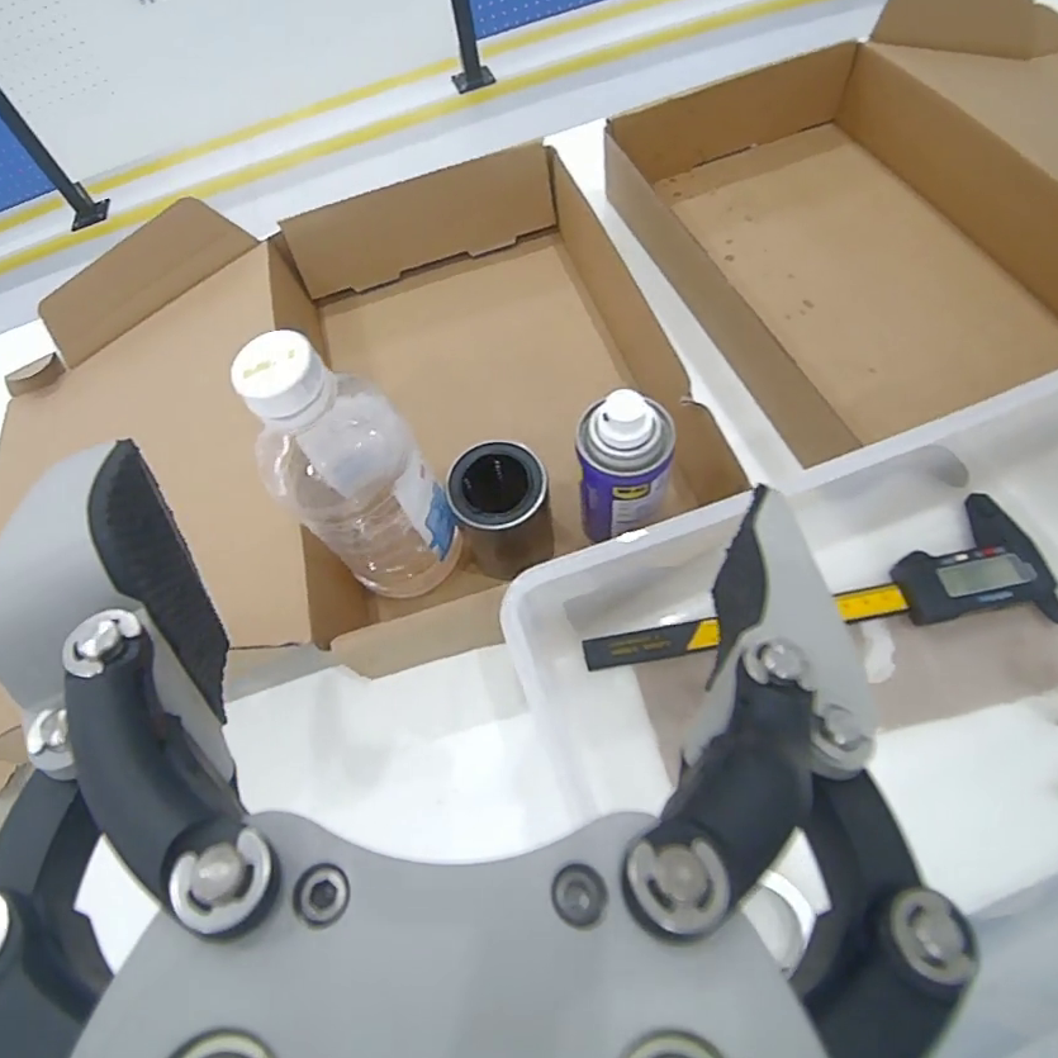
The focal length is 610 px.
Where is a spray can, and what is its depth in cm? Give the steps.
Location: (627, 471)
Endpoints: (581, 468), (673, 461)
Size in the image = sqrt((673 - 581)^2 + (468 - 461)^2) = 92 px
Real size: about 4.0 cm
Distance = focal length * real size / size in the image = 610 * 4.0 / 92 = 26.5 cm
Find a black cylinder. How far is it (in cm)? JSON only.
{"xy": [499, 504], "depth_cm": 31.8}
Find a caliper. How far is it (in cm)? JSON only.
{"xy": [980, 579], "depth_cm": 28.5}
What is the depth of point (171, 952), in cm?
5.4
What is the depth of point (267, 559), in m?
0.312
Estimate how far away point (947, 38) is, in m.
0.448
